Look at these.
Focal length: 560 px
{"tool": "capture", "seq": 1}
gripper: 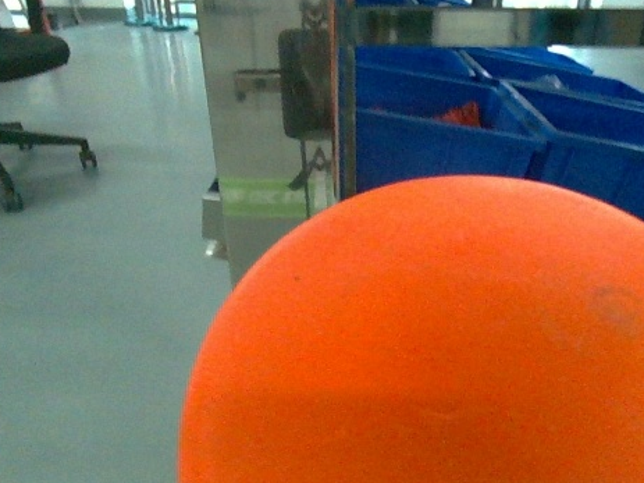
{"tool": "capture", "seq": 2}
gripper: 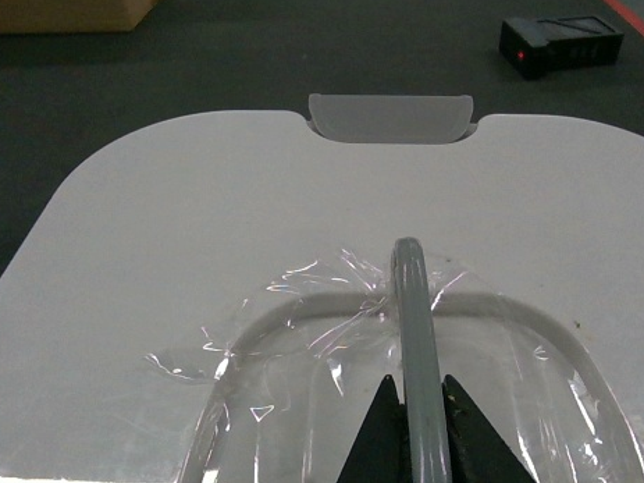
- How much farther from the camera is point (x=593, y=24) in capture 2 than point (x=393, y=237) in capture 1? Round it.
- 0.69 metres
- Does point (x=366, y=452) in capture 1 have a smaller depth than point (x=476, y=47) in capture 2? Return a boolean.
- True
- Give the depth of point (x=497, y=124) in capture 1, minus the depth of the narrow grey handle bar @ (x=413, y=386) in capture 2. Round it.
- 0.96 metres
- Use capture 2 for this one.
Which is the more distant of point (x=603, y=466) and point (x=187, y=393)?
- Point (x=187, y=393)
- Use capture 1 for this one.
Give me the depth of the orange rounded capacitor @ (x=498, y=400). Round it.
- 0.06 metres
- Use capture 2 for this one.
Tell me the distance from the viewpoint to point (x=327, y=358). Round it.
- 0.14 metres
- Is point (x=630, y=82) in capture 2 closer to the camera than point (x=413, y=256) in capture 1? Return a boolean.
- False
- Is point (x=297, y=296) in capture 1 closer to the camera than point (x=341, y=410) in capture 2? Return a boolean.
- True
